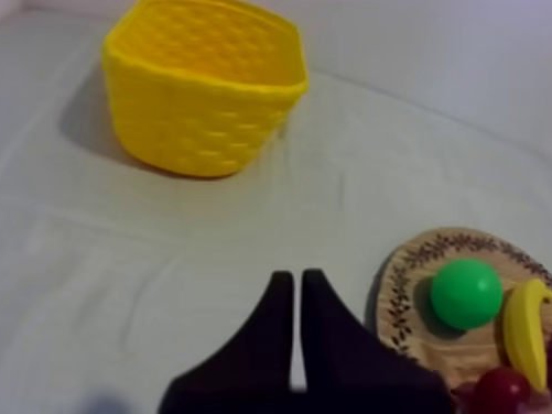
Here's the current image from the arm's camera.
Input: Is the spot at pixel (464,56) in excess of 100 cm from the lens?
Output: no
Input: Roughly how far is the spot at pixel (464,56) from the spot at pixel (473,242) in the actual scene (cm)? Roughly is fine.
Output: Roughly 38 cm in a straight line.
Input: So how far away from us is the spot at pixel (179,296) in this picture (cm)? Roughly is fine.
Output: Its depth is about 33 cm.
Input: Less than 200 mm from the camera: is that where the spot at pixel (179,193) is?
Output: no
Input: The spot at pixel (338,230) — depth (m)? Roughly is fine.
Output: I'd say 0.43 m.
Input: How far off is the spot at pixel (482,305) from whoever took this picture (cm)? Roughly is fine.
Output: I'd say 34 cm.
